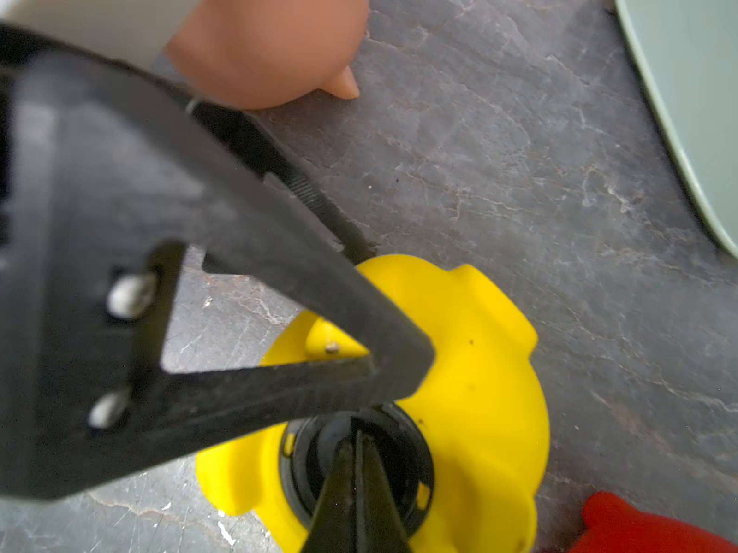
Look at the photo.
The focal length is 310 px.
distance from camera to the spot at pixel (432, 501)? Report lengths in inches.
3.5
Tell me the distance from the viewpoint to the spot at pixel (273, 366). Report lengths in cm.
7.1
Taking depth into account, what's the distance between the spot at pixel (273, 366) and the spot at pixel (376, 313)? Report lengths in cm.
2.7
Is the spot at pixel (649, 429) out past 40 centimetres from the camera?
No.
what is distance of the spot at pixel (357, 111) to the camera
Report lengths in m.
0.209
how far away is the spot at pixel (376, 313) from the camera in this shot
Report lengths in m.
0.066
